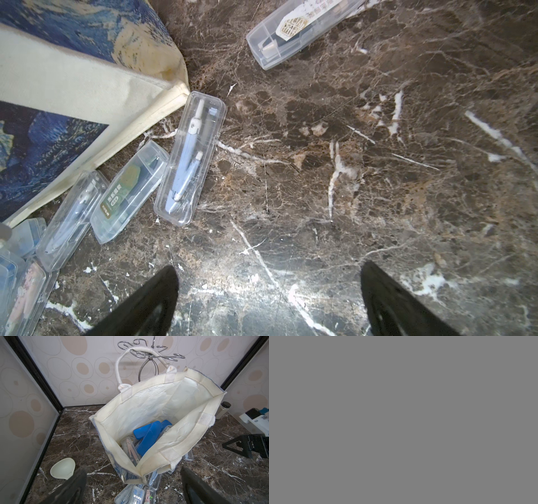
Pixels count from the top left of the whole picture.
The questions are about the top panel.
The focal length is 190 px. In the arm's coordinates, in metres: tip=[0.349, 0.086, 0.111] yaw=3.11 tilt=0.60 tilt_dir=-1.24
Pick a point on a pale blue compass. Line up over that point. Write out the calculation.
Pale blue compass: at (186, 157)
Where the gripper would land: (292, 229)
Error right in the picture ≈ -0.114 m
Error up in the picture ≈ 0.069 m
Picture right, in the arm's axes = (cos(yaw), sin(yaw)) = (cos(3.11), sin(3.11)) = (-1.000, 0.032)
Picture up, in the arm's axes = (-sin(yaw), cos(yaw)) = (-0.032, -1.000)
Move = error right · picture right + error up · picture up = -0.114 · (-1.000, 0.032) + 0.069 · (-0.032, -1.000) = (0.112, -0.073) m
New position = tip + move = (0.349, 0.086) + (0.112, -0.073) = (0.461, 0.013) m
Length of the move = √(0.112² + (-0.073)²) = 0.134 m
Already lined up (within 0.02 m)? 0.134 ≥ 0.02, so no
